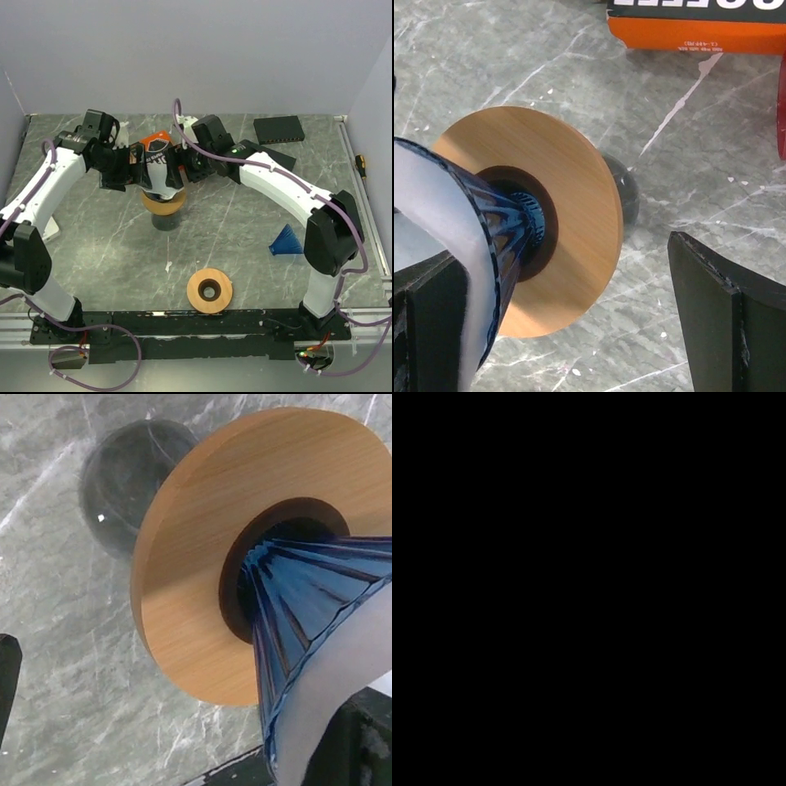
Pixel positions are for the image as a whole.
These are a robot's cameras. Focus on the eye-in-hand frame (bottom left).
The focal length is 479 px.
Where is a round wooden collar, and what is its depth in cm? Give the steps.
Location: (191, 532)
Opposite edges: (152, 657), (357, 421)
Size in the image = sqrt((357 - 152)**2 + (657 - 421)**2) = 313 px
Real size ~ 11.1 cm
Distance = focal length * real size / size in the image = 479 * 11.1 / 313 = 17.0 cm
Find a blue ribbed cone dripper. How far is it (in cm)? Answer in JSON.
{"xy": [312, 598], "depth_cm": 13.1}
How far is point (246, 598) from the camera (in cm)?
17.8
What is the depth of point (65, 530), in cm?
28.9
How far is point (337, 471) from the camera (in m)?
0.172
